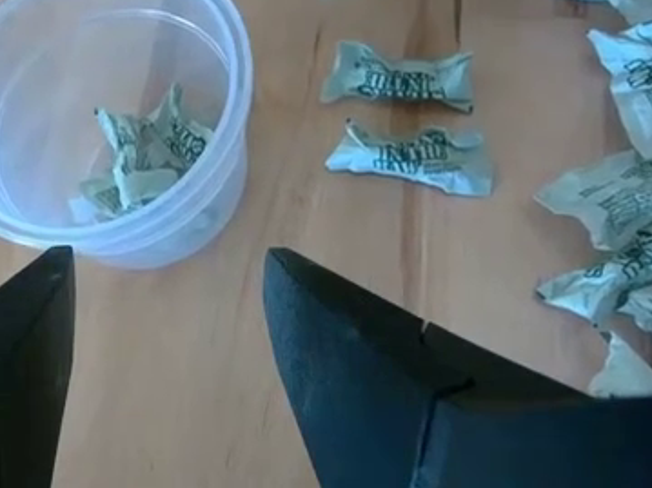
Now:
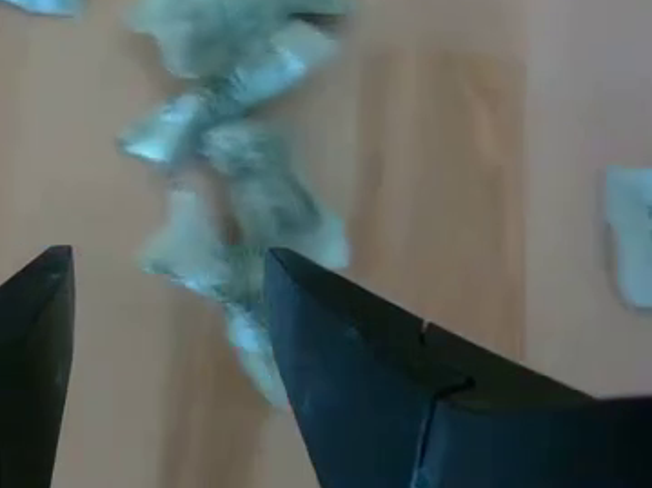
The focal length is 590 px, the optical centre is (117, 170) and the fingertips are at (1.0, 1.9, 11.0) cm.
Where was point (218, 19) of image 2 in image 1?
[632, 206]
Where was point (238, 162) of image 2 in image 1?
out of view
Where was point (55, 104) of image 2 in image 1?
[476, 262]
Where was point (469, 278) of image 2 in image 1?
out of view
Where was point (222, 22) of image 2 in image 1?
[635, 209]
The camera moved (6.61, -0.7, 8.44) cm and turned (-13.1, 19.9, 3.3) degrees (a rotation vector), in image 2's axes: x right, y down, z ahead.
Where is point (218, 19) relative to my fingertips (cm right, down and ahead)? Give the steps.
Match in image 1: (632, 206)
Lens distortion: small
Corrected for the turn = (632, 206) rotated by (13.1, -19.9, -3.3) degrees = (348, 56)
Disparity in x = 348 - 218 = 130 px
Pixels from centre = 348 - 117 = 231 px
Depth = (focal length · move right - pixels from centre · move ahead) / disparity = (590 · 6.61 - 231 · 8.44) / 130 = (3899.9 - 1949.64) / 130 = 1950.26 / 130 = 15.0 cm
Right of the camera = (x - centre x) · depth / focal length = (218 - 117) · 15.0 / 590 = 2.6 cm
Down from the camera = (y - centre y) · depth / focal length = (19 - 170) · 15.0 / 590 = -3.8 cm
Offset = (right, down, depth) - fingertips = (2.6, -3.8, 15.0) - (1.0, 1.9, 11.0) = (1.6, -5.7, 4.0) cm
Would the fingertips close on that exact spot? no
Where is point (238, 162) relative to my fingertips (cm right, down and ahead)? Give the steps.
Match in image 1: out of view, so can't triangulate
Estimated depth ≈ 14.0 cm
Right of the camera = (x - centre x) · depth / focal length = (238 - 117) · 14.0 / 590 = 2.9 cm
Down from the camera = (y - centre y) · depth / focal length = (162 - 170) · 14.0 / 590 = -0.2 cm
Offset = (right, down, depth) - fingertips = (2.9, -0.2, 14.0) - (1.0, 1.9, 11.0) = (1.9, -2.1, 3.0) cm
Would the fingertips close on that exact spot? no
